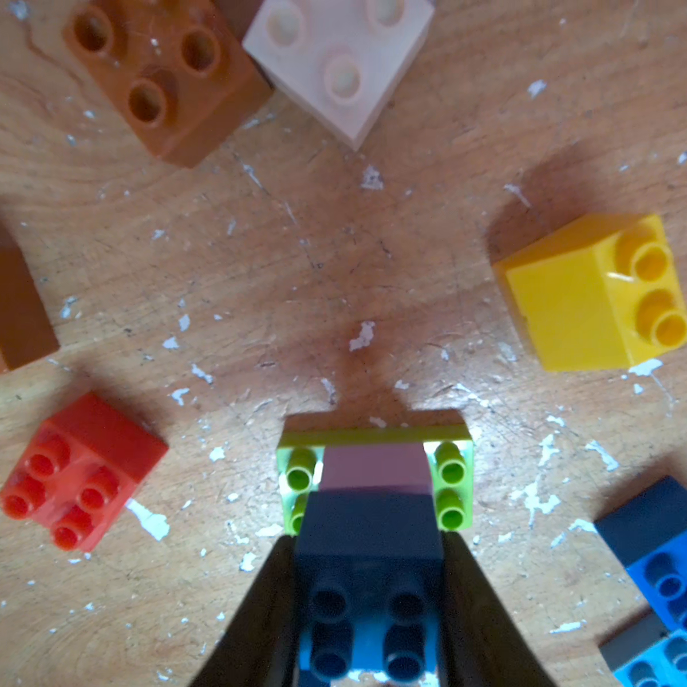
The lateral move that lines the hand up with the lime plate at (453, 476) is 2.6 cm right.
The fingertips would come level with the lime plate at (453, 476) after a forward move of 2.7 cm.
